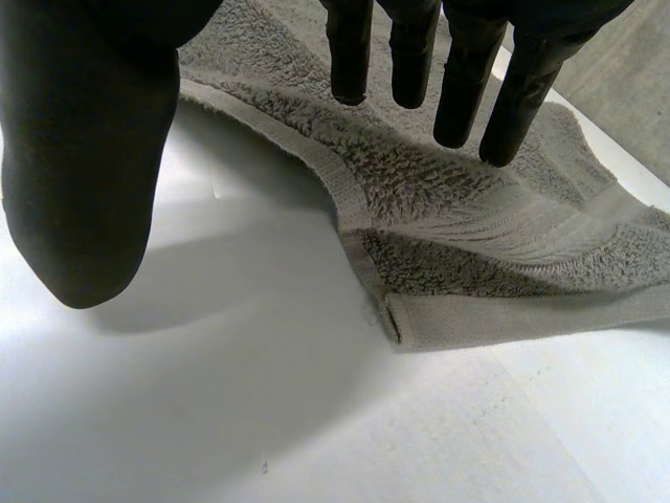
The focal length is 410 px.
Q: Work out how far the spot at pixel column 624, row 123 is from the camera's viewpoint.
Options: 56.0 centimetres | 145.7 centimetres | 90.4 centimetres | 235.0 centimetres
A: 56.0 centimetres
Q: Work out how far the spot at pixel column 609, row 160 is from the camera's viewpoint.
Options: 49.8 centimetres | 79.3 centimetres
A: 49.8 centimetres
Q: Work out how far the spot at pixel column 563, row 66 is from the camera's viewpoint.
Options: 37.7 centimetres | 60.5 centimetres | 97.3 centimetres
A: 60.5 centimetres
